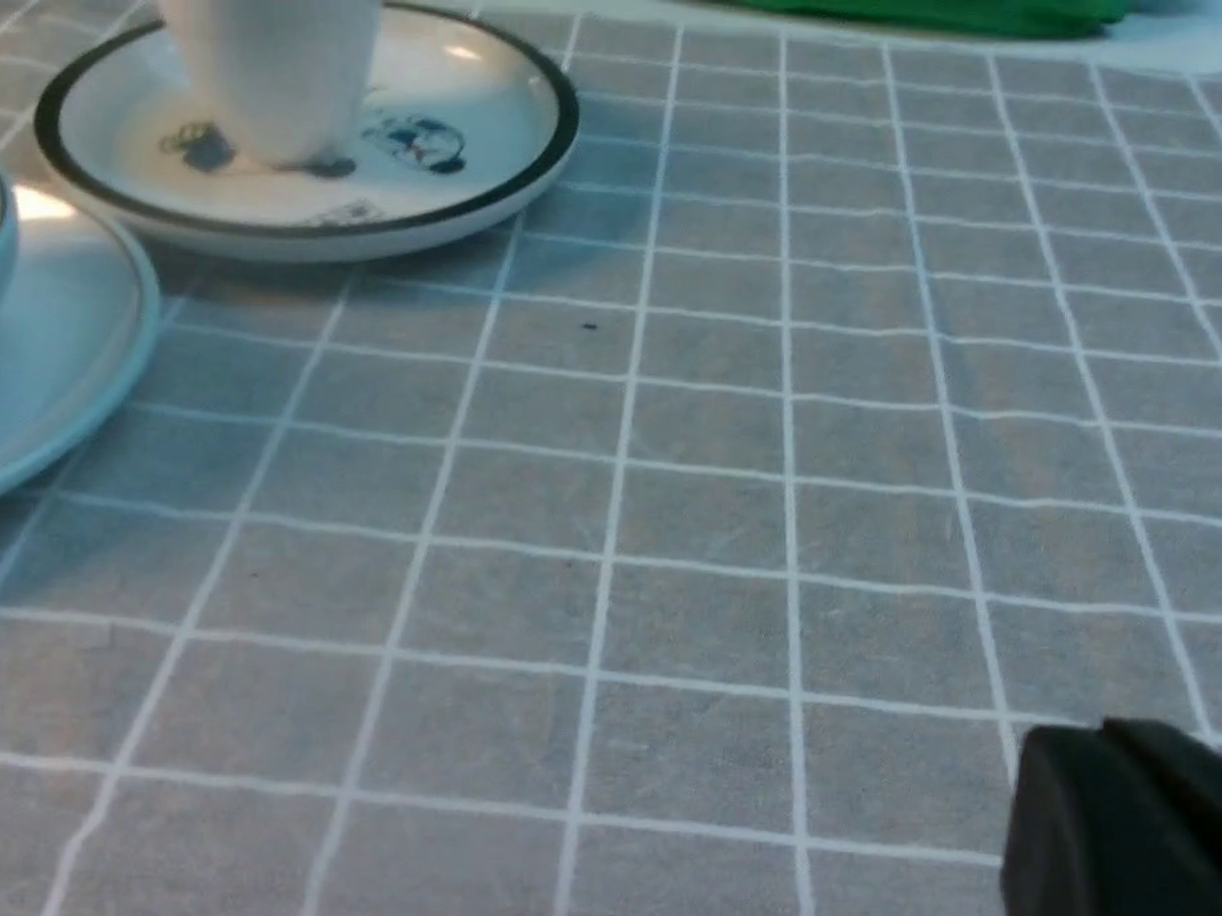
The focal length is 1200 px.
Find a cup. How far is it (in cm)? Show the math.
Position in the image: (277, 55)
Opposite edges: (191, 84), (366, 84)
Span in pixels = 366 - 191 = 175 px
Actual span ≈ 5.9 cm
Distance = focal length × actual span / span in pixels = 1200 × 5.9 / 175 = 40.5 cm
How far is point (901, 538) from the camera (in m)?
0.333
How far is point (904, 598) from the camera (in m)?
0.315
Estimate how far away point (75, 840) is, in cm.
24.6
